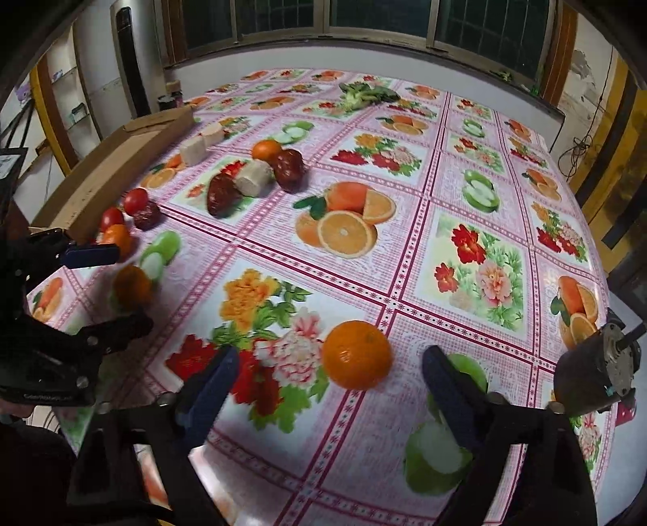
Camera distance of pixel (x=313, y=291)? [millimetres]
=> 162
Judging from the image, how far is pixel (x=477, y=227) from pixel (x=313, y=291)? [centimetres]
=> 16.3
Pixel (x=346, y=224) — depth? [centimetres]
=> 19.5
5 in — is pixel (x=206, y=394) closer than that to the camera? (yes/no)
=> yes
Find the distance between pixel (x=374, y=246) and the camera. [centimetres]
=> 18.3
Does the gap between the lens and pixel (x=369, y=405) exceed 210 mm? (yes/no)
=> no
